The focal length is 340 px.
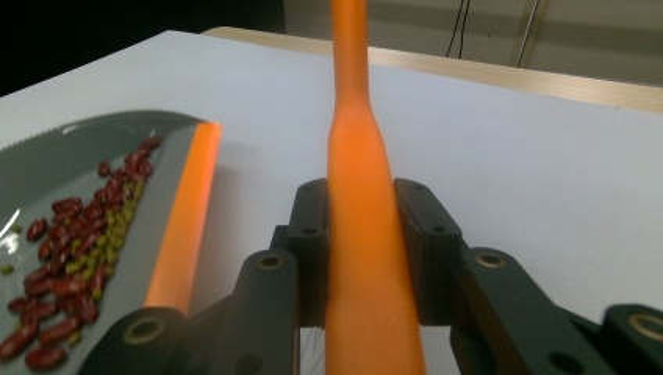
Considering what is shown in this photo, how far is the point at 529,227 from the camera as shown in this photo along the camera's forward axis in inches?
7.84

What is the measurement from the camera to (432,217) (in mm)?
82

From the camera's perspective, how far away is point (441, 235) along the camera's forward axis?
75 millimetres

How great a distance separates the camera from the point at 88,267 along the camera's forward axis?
0.561ft

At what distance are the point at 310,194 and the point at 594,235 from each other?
0.18 metres

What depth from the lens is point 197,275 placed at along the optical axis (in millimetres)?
190

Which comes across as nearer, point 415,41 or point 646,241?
point 646,241

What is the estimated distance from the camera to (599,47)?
3.736ft

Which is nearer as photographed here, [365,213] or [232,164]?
[365,213]

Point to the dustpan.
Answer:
(69,157)

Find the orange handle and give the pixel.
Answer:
(355,157)

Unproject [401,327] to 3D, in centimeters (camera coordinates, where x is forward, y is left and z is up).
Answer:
(7.2, -1.5, -3.0)

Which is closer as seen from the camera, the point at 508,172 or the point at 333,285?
the point at 333,285

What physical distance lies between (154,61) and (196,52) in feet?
0.18

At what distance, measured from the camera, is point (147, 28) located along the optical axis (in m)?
0.82

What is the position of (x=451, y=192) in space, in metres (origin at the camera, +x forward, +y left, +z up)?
(0.225, -0.080, -0.004)

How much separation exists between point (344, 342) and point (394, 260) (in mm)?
24

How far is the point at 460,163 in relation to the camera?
0.25 metres

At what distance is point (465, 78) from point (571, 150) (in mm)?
173
